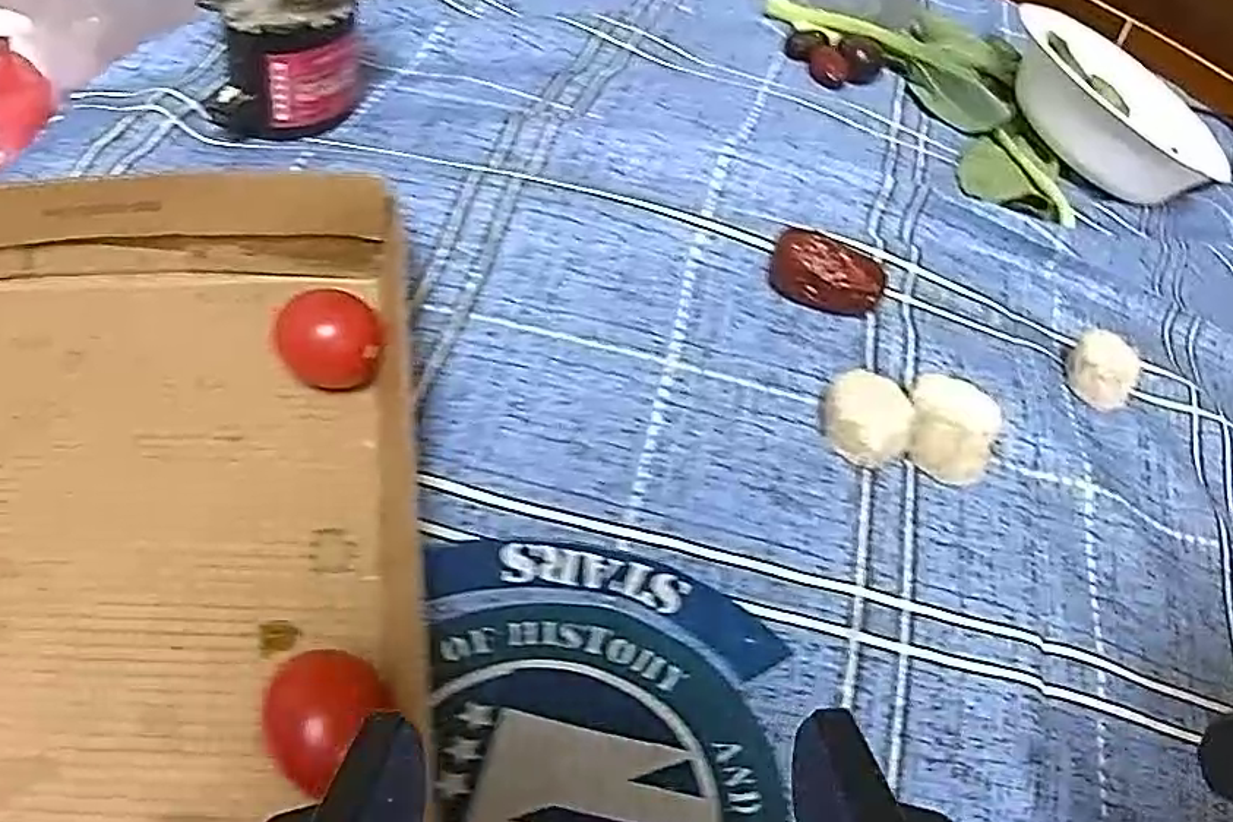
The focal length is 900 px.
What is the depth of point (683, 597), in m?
0.24
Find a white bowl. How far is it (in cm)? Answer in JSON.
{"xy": [1118, 123], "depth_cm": 37.2}
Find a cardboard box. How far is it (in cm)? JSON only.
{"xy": [158, 499], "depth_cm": 22.3}
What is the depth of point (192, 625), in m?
0.20
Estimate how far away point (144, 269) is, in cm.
26.7
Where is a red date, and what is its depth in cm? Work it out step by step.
Location: (825, 275)
Endpoints: (770, 254), (880, 294)
Size in the image = √((880 − 770)² + (294 − 254)²) = 117 px
True size ≈ 4.2 cm
Depth = focal length × true size ÷ size in the image = 900 × 4.2 ÷ 117 = 32.3 cm
